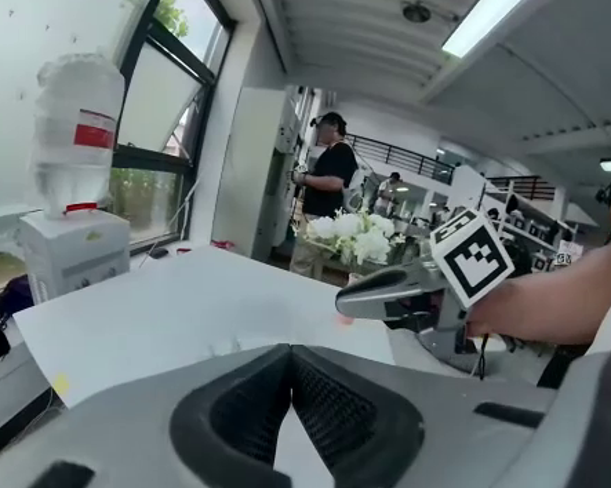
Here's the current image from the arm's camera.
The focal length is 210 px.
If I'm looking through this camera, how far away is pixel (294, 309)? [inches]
Roughly 21.9 in.
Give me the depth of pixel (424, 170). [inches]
Roughly 174.2 in.
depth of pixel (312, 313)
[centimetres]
Roughly 55.6 cm.
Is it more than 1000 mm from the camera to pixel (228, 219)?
Yes.
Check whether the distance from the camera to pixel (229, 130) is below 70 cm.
No.
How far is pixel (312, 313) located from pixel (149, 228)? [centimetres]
Roughly 177.0 cm.
